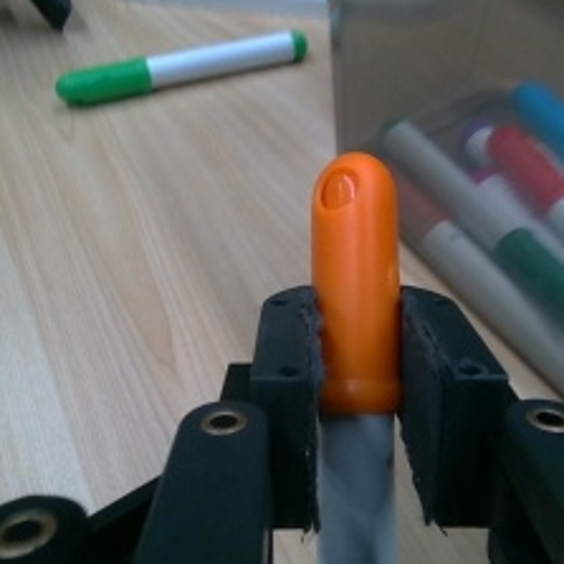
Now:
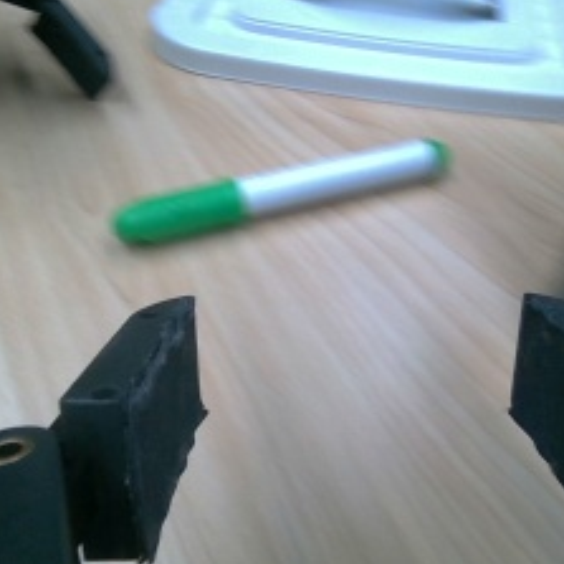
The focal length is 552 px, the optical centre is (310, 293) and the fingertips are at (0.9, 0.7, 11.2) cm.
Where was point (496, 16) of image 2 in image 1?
out of view
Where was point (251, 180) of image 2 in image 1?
[158, 58]
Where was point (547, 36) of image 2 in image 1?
out of view
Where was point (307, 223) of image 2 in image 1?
[200, 91]
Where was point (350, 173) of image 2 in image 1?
[233, 54]
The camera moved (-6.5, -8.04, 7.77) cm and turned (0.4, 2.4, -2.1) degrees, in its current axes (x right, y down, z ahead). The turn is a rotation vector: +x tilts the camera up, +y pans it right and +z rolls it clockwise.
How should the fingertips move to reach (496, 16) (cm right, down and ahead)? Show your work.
In image 1: out of view, so can't triangulate
Depth ≈ 30.4 cm
Right of the camera ≈ 10.4 cm
Down from the camera ≈ -15.4 cm
From the fingertips = (right, down, depth) − fingertips = (10.4, -15.4, 30.4) − (0.9, 0.7, 11.2) = (9.5, -16.1, 19.2) cm
Would closing now pinch that exact spot? no
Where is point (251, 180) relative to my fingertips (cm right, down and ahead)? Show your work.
In image 1: (158, 58)
Lens distortion: small
Corrected for the turn = (158, 58) rotated by (-0.4, -2.4, 2.1) degrees = (142, 54)
Disparity in y = 54 − 180 = -126 px
Pixels from centre = 54 − 293 = -239 px
Depth = (focal length × move down − pixels from centre × move ahead) / disparity = (552 × (-8.04) − (-239) × 7.77) / (-126) = (-4438.08 − (-1857.03)) / (-126) = -2581.05 / (-126) = 20.5 cm
Right of the camera = (x − centre x) × depth / focal length = (251 − 310) × 20.5 / 552 = -2.2 cm
Down from the camera = (y − centre y) × depth / focal length = (180 − 293) × 20.5 / 552 = -4.2 cm
From the fingertips = (right, down, depth) − fingertips = (-2.2, -4.2, 20.5) − (0.9, 0.7, 11.2) = (-3.1, -4.9, 9.3) cm
Would closing now pinch that exact spot? no
